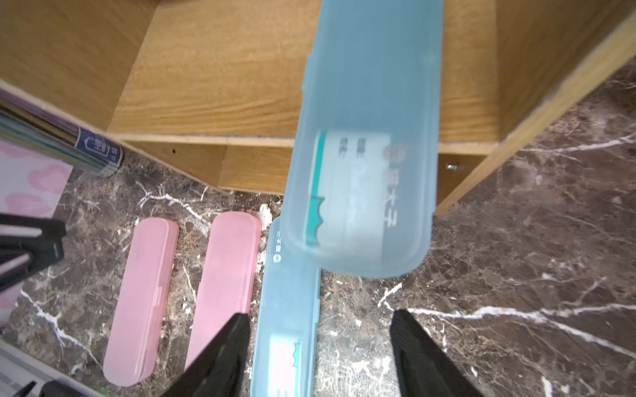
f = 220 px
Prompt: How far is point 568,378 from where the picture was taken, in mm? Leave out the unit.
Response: 211

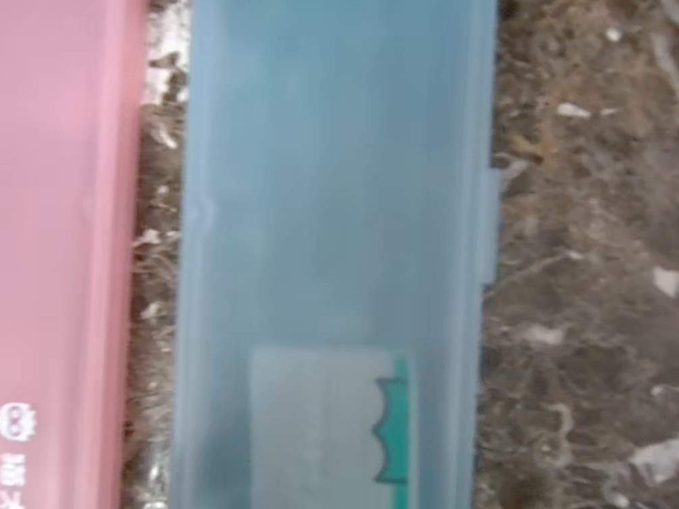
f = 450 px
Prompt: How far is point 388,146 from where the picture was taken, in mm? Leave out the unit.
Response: 111

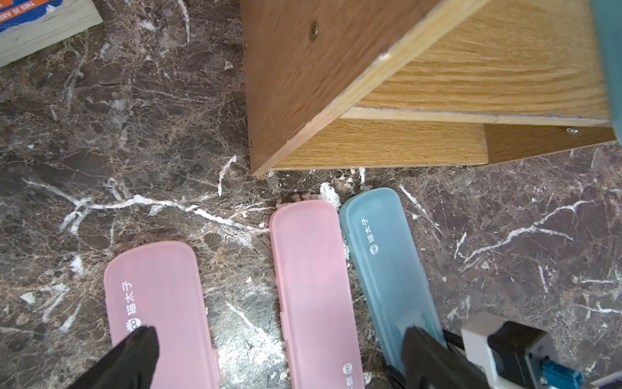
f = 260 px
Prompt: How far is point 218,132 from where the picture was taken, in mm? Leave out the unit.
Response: 257

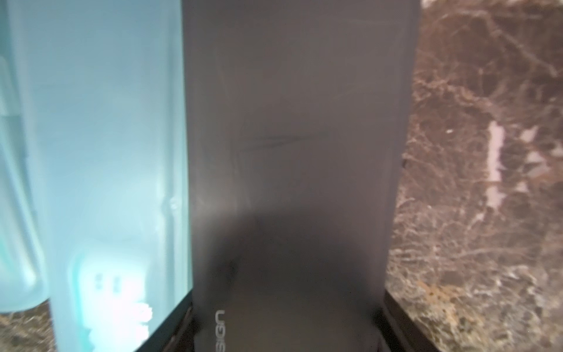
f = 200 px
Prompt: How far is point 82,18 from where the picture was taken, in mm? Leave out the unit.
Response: 77

